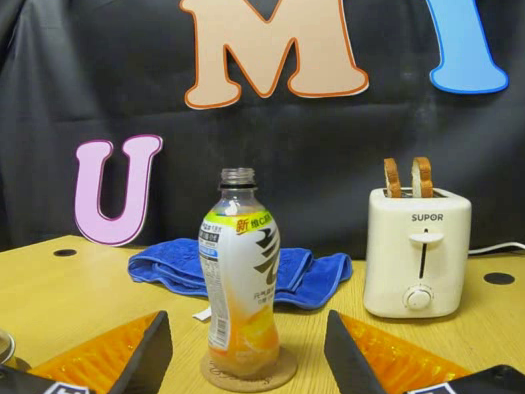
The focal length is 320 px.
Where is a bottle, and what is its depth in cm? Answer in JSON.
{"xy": [240, 241], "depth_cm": 20.6}
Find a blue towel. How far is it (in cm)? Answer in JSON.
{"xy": [164, 264], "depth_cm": 46.4}
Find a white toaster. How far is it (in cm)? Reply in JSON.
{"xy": [418, 226], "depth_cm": 29.1}
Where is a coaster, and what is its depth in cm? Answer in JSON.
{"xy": [280, 371], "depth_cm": 23.7}
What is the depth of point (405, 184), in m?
0.51
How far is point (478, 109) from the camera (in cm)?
44.3
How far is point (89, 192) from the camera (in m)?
0.71
